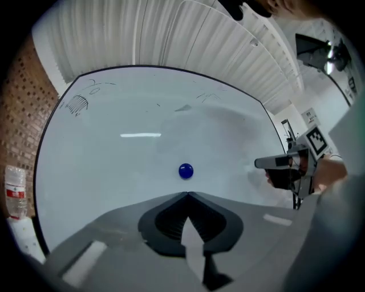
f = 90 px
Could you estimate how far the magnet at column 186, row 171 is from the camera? Approximately 160 mm
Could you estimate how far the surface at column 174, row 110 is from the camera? Approximately 212 mm
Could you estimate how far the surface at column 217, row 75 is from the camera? Approximately 419 mm
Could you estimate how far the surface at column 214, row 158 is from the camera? Approximately 196 mm
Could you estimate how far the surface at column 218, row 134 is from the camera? Approximately 227 mm
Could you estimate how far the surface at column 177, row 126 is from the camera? Approximately 198 mm
